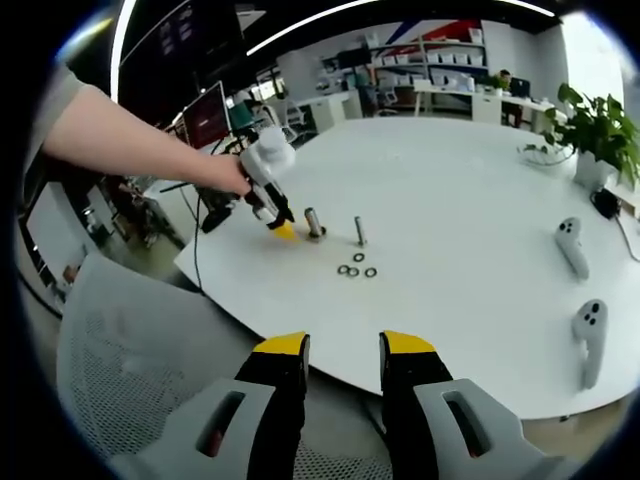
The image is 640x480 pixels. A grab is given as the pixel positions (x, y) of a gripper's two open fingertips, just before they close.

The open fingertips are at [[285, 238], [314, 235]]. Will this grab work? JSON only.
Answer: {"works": false, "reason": "misses"}

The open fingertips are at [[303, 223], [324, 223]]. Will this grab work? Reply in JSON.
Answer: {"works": true}

